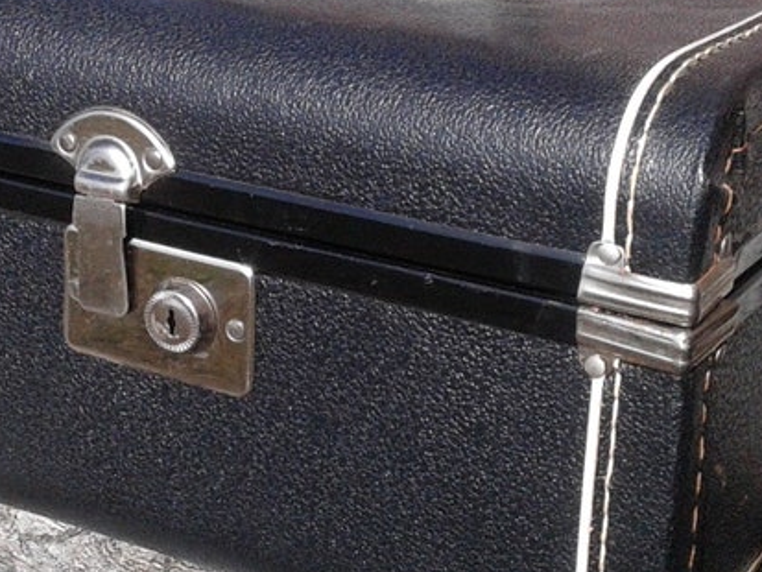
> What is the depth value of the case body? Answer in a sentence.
The estimated depth of the case body from the camera is 67 cm.
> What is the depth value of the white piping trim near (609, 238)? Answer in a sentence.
The estimated depth of the white piping trim near (609, 238) from the camera is 64 cm.
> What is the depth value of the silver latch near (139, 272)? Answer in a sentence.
The estimated depth of the silver latch near (139, 272) from the camera is 72 cm.
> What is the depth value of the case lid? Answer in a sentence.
The estimated depth of the case lid from the camera is 67 cm.
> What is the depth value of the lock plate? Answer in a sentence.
The estimated depth of the lock plate from the camera is 71 cm.
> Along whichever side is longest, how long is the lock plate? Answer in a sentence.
The overall length of the lock plate works out to 6 cm.
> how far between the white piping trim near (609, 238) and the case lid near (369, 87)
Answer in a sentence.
A string stretched from the white piping trim near (609, 238) to the case lid near (369, 87) would measure 8 cm.
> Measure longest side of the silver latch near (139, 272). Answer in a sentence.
At its longest, the silver latch near (139, 272) measures roughly 10 cm.
